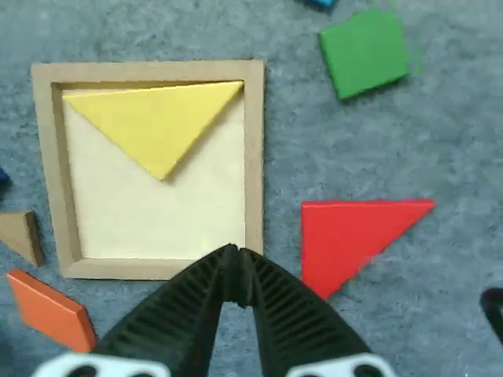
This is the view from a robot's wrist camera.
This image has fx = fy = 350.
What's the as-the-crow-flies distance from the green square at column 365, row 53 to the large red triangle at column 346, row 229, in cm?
8.8
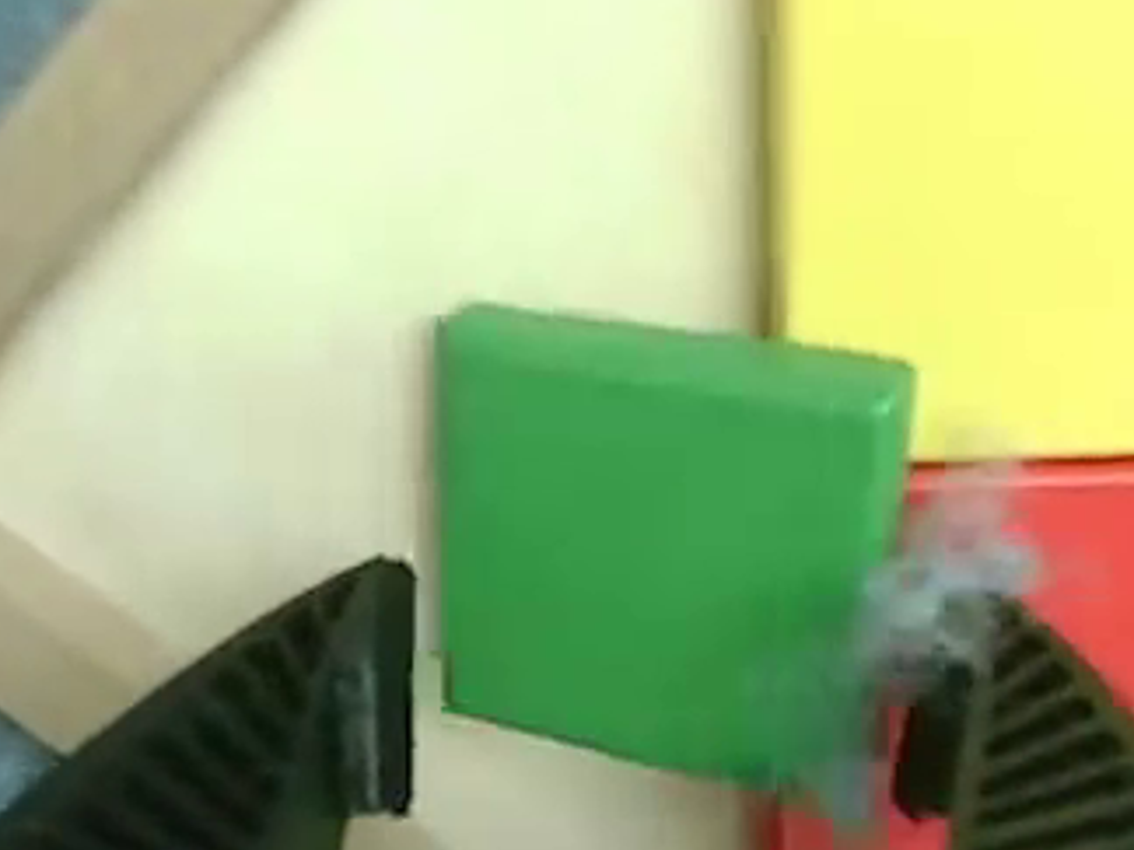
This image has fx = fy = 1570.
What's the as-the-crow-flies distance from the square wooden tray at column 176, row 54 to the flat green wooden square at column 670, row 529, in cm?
5.1
